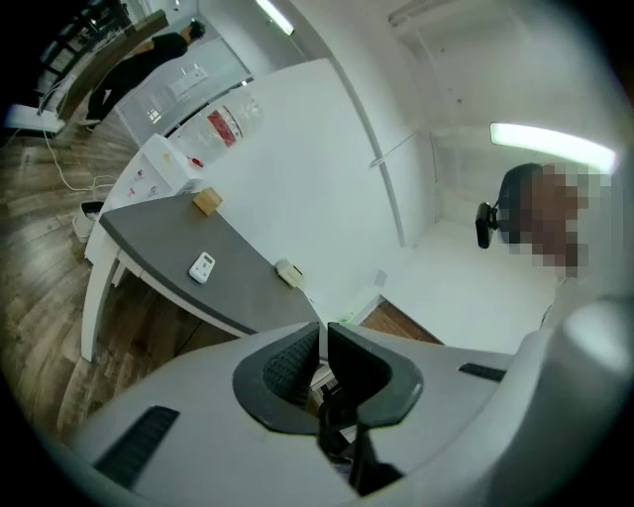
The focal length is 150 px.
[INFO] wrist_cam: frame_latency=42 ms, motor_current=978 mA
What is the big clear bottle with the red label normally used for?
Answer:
Holding drinking water
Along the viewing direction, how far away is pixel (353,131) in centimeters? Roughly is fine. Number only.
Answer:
104
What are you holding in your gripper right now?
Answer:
I'm not holding anything; my gripper is empty.
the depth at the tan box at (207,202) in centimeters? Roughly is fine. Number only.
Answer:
62
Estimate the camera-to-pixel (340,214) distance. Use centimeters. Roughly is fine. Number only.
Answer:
130
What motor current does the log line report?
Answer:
The log line reports a motor current of 978 mA.
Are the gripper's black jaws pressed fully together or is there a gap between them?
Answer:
There is a gap between the jaws.
